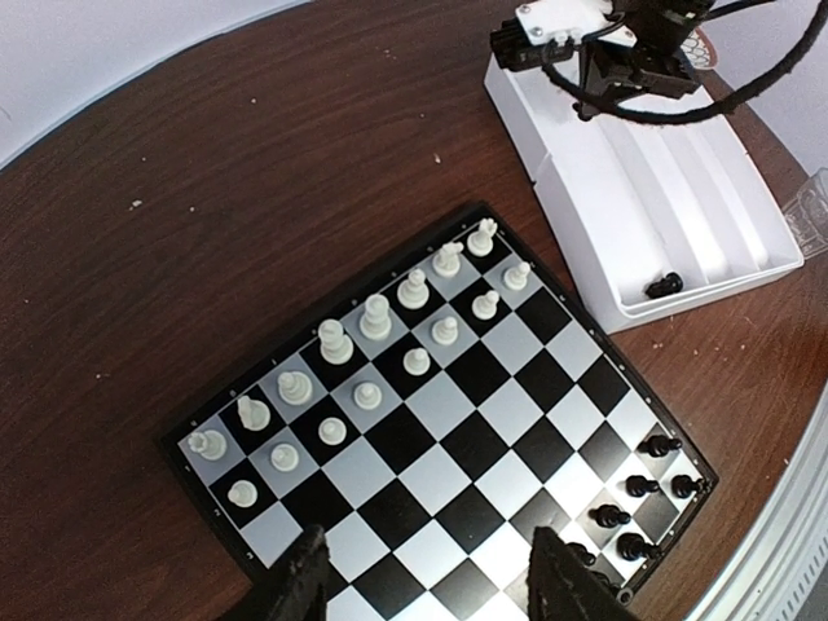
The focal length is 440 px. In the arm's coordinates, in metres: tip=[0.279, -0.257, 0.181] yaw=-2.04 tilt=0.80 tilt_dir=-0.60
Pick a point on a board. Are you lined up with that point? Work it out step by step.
Board: at (522, 430)
Spot straight below the gripper: (395, 511)
Offset right in the image ~ 0.078 m
Offset up in the image ~ 0.048 m
Image right, in the arm's axes = (cos(yaw), sin(yaw)) = (cos(-2.04), sin(-2.04)) = (-0.452, -0.892)
Image up, in the arm's axes = (-sin(yaw), cos(yaw)) = (0.892, -0.452)
Move = offset right * image right + offset up * image up = 0.078 * (-0.452, -0.892) + 0.048 * (0.892, -0.452) = (0.008, -0.091) m
Goal = tip + move = (0.279, -0.257) + (0.008, -0.091) = (0.287, -0.348) m
Distance to move = sqrt(0.008**2 + (-0.091)**2) = 0.091 m
Lined up (within 0.02 m)? 0.091 >= 0.02, so no
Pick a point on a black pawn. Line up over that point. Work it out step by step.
Black pawn: at (634, 549)
Spot straight below the gripper: (395, 511)
Offset right in the image ~ 0.152 m
Offset up in the image ~ -0.035 m
Image right, in the arm's axes = (cos(yaw), sin(yaw)) = (cos(-2.04), sin(-2.04)) = (-0.452, -0.892)
Image up, in the arm's axes = (-sin(yaw), cos(yaw)) = (0.892, -0.452)
Move = offset right * image right + offset up * image up = 0.152 * (-0.452, -0.892) + (-0.035) * (0.892, -0.452) = (-0.100, -0.120) m
Goal = tip + move = (0.279, -0.257) + (-0.100, -0.120) = (0.179, -0.377) m
Distance to move = sqrt((-0.100)**2 + (-0.120)**2) = 0.156 m
Lined up before the move (within 0.02 m)? 0.156 >= 0.02, so no
